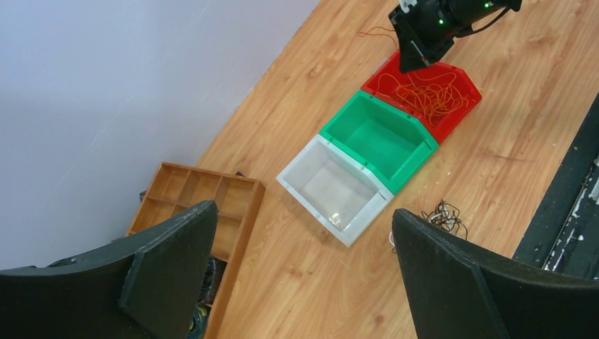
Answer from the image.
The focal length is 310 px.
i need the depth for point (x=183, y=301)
0.112 m

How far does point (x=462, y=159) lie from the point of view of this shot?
0.538 m

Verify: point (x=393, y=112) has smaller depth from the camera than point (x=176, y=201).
yes

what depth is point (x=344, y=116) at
0.600 m

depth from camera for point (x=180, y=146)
0.763 m

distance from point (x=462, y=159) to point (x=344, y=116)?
0.229 m

